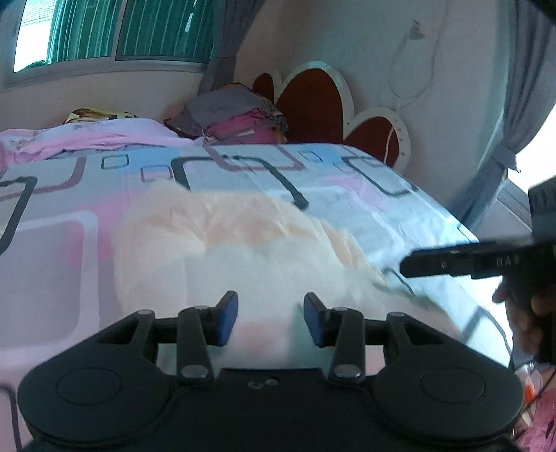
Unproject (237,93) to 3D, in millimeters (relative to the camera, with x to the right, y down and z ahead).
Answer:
(-251, -912, 1464)

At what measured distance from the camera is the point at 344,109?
124.3 centimetres

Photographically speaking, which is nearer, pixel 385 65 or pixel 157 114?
pixel 385 65

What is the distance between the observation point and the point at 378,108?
109.5 cm

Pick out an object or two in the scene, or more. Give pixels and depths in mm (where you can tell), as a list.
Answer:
- red heart-shaped headboard [312, 104]: 1384 mm
- patterned bedsheet [347, 181]: 667 mm
- cream-coloured garment [243, 243]
- window [115, 31]

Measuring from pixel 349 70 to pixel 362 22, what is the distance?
33.0cm

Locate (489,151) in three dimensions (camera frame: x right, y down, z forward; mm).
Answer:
(860, -339, 738)

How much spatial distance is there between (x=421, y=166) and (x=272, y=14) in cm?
160.9

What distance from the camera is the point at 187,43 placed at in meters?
1.361

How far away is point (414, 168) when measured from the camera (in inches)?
41.83

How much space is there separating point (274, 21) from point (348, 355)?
87.79 inches

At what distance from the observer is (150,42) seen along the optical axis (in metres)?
1.208

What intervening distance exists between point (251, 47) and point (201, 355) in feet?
6.900

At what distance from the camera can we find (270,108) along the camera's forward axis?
4.679 feet

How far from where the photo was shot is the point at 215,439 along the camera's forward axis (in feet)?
0.139

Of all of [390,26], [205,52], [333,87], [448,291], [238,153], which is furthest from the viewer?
[205,52]

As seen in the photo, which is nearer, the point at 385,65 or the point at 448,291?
the point at 448,291

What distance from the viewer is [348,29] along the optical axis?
1107 mm
